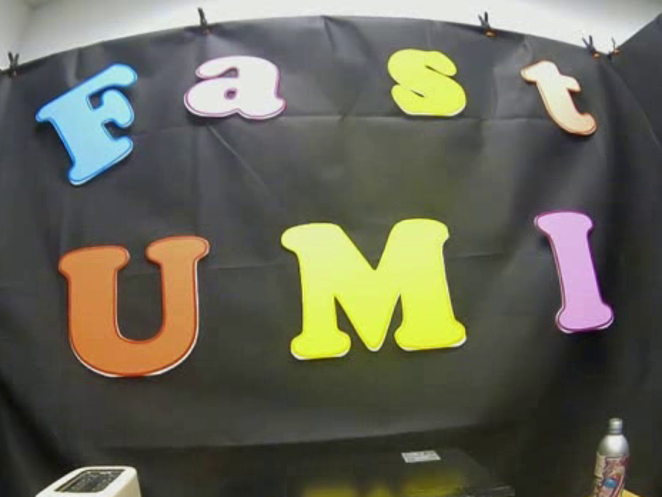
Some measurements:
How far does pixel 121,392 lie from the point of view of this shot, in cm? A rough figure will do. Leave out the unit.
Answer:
79
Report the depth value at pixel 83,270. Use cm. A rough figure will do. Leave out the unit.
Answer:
86
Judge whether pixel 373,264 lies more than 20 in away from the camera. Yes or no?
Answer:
Yes.
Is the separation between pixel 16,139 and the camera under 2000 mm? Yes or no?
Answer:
Yes.
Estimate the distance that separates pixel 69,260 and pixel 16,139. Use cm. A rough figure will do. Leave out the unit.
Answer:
43
